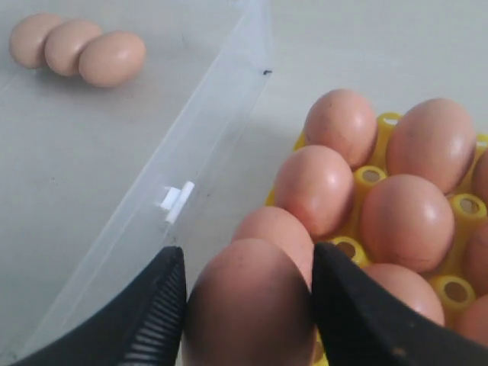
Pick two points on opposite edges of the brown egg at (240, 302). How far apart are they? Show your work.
Actual size ≈ 3.3 cm
Edge pixels: (187, 302), (309, 302)
Size in the image = 309 − 187 = 122 px
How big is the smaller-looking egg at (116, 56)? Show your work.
Actual size ≈ 5.6 cm
Edge pixels: (81, 73), (144, 44)
Size in the image = √((144 − 81)² + (73 − 44)²) = 69 px
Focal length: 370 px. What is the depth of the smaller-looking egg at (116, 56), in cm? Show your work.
Depth = focal length × actual size ÷ size in the image = 370 × 5.6 ÷ 69 = 30.0 cm
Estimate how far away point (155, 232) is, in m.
0.221
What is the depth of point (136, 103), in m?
0.330
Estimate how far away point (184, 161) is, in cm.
23.2
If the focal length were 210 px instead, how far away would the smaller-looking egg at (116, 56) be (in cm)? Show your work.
Depth = focal length × actual size ÷ size in the image = 210 × 5.6 ÷ 69 = 17.0 cm
